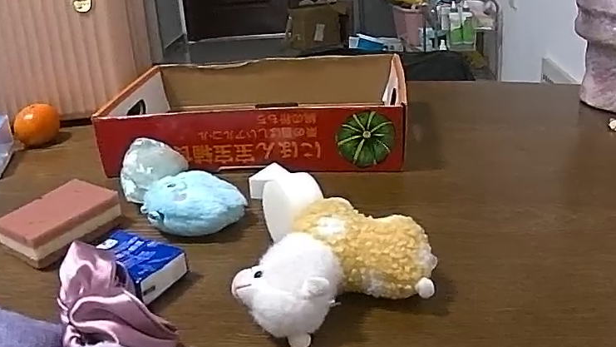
Input: Reading the image from right to left, which do you come to first, the white foam cylinder at x=288, y=192 or the blue plush?
Output: The white foam cylinder.
Input: Using the usual image convention with the origin at the top-left corner, which has a smaller row index: the blue tissue pack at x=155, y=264 or the white foam cylinder at x=288, y=192?
Output: The white foam cylinder.
Input: A robot computes the horizontal offset from the white foam cylinder at x=288, y=192 to the blue plush in image pixels, with x increasing rightward. Is that offset negative or positive?
Output: Negative.
Input: With the gripper at the image centre, which of its sides is less likely to bump the blue tissue pack, left or right?
Output: Right.
